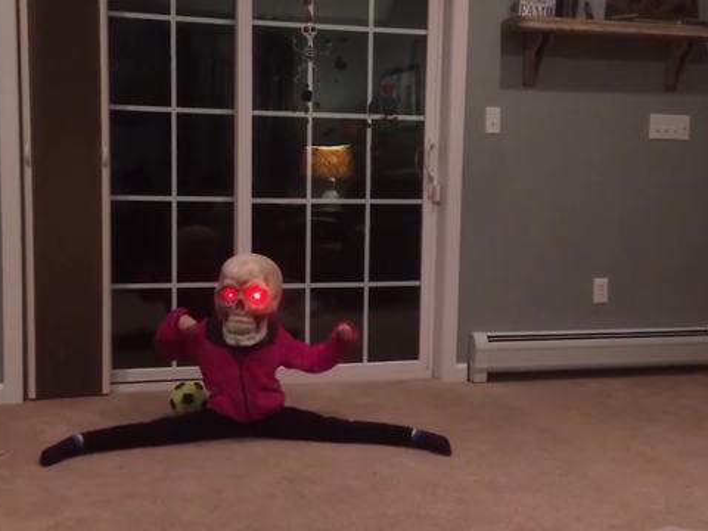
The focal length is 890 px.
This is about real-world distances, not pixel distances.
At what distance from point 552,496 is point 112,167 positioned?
214 centimetres

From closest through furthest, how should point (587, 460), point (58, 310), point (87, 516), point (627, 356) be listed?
point (87, 516)
point (587, 460)
point (58, 310)
point (627, 356)

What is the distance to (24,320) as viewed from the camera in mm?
3357

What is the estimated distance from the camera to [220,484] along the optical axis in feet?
8.36

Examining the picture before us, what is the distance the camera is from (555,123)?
12.9ft

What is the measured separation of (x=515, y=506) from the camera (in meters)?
2.45

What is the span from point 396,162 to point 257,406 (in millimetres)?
1440

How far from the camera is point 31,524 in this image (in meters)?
2.24

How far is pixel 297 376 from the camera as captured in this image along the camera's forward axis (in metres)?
3.82

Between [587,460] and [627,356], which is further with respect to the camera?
[627,356]

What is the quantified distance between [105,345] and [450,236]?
59.5 inches

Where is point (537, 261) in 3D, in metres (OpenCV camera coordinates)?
(0.82, -0.02, 4.00)

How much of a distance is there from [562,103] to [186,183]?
1675mm

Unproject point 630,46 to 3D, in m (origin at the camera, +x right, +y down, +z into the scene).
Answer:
(1.24, -0.98, 4.02)

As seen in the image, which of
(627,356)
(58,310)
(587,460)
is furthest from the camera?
(627,356)

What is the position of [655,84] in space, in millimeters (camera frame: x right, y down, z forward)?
(1361, -816, 4063)

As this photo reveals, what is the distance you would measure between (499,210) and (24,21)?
207 centimetres

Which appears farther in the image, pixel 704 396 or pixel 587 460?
pixel 704 396

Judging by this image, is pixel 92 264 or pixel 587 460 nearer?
pixel 587 460

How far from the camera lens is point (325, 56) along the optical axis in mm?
3787

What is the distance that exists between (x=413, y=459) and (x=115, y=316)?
1.60m

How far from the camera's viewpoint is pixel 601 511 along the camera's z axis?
2441 millimetres

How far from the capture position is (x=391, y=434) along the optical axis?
9.58 feet
